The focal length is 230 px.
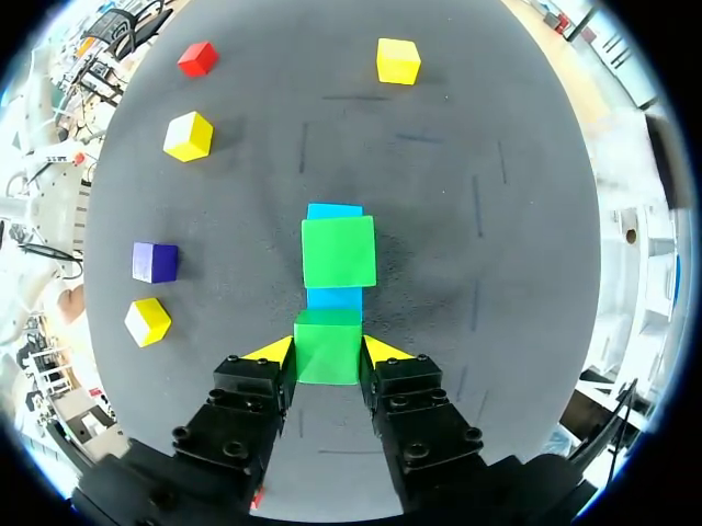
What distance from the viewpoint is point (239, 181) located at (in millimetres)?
158

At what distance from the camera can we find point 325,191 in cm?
15.3

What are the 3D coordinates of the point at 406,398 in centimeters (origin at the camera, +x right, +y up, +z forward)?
(2.2, -4.6, 6.2)

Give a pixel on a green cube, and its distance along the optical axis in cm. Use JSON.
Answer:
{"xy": [328, 346], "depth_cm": 9.2}

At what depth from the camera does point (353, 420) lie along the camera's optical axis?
15.0cm

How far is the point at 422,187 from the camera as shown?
0.147 meters

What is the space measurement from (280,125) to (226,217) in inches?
3.23

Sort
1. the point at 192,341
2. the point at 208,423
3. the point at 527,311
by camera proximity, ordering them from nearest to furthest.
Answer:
the point at 208,423, the point at 527,311, the point at 192,341

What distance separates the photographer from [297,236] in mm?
154

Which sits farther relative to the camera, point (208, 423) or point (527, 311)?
point (527, 311)

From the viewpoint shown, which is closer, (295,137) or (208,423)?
(208,423)

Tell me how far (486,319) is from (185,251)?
0.241 meters

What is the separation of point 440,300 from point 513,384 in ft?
0.404

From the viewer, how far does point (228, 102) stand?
0.160 m

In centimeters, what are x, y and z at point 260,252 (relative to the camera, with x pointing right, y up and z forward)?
(-5.3, 0.2, 15.6)

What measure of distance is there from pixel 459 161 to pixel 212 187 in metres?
0.190

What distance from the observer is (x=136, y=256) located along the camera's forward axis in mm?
134

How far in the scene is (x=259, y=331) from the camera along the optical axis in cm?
15.6
